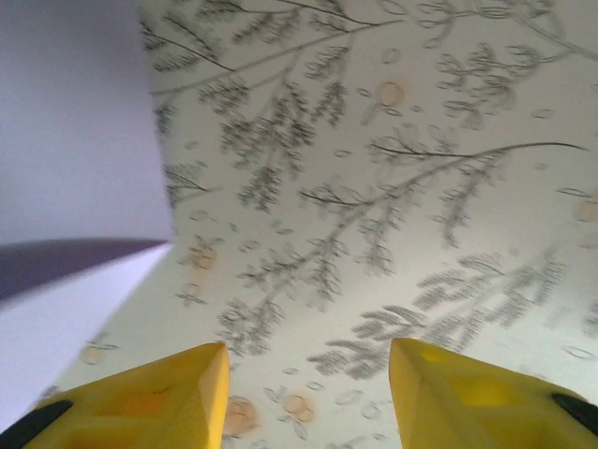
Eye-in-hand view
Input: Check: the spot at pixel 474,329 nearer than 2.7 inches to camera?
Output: Nope.
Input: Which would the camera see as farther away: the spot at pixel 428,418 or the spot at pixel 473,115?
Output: The spot at pixel 473,115.
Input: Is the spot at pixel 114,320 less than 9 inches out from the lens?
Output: Yep.
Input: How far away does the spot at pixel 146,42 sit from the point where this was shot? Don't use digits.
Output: Five inches.
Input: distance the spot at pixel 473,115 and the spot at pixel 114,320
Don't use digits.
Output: Six inches.
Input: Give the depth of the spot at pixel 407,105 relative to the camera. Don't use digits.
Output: Five inches.
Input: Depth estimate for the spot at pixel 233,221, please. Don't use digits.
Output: Six inches.
